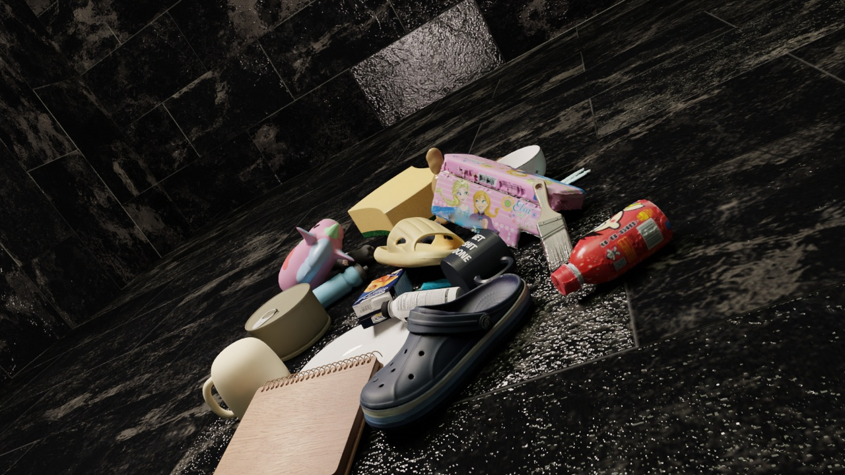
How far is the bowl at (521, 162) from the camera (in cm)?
109.6
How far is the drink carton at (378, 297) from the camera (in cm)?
91.7
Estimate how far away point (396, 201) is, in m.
1.289
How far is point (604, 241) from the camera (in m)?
0.654
